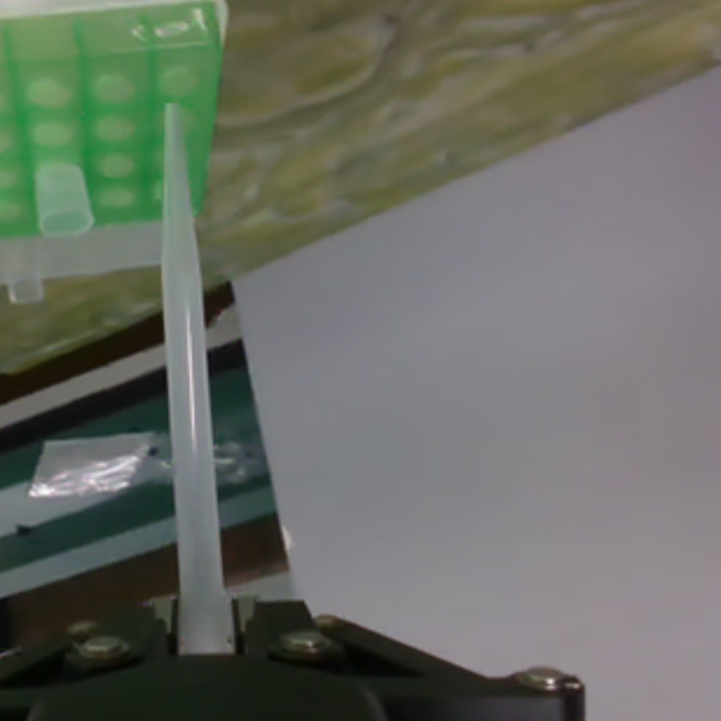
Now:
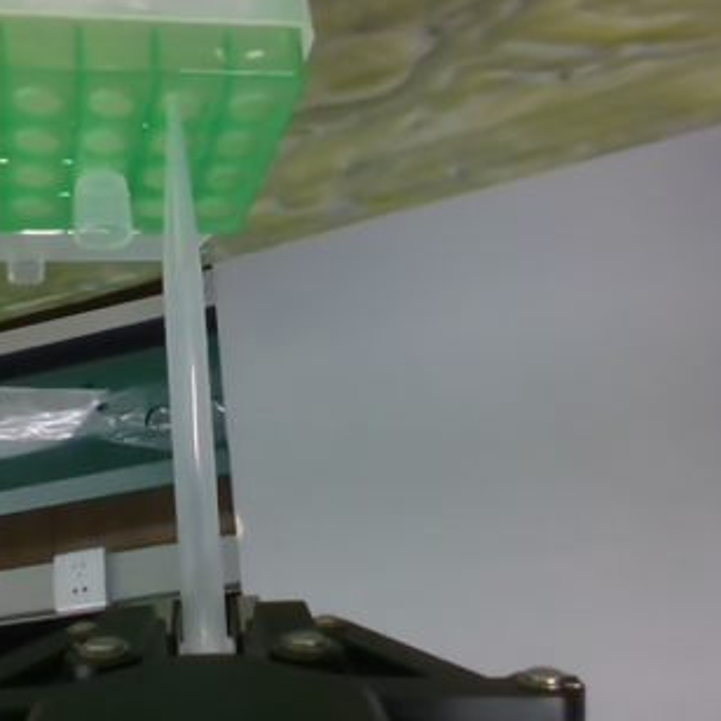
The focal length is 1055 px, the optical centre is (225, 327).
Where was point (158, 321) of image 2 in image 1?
hidden
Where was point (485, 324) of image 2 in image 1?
[504, 310]
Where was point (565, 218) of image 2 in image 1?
[568, 196]
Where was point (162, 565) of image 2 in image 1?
hidden
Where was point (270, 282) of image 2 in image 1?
[289, 298]
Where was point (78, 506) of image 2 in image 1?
[150, 562]
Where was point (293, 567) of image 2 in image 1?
[345, 573]
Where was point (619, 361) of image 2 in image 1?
[640, 328]
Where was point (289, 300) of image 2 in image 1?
[310, 313]
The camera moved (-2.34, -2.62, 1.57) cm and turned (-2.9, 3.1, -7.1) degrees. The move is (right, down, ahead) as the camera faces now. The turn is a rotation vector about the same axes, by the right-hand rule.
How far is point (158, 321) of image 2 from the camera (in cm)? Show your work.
In image 1: hidden, so can't triangulate
Depth ≈ 112.3 cm
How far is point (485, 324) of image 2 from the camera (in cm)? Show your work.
In image 1: (504, 310)
Lens distortion: small
Corrected for the turn = (504, 310) rotated by (2.9, -3.1, 7.1) degrees = (447, 288)
Disparity in x = 447 - 485 = -38 px
Pixels from centre = 447 - 225 = 222 px
Depth = (focal length · move right - pixels from centre · move ahead) / disparity = (1055 · (-2.34) - 222 · 1.57) / (-38) = (-2468.7 - 348.54) / (-38) = -2817.24 / (-38) = 74.1 cm
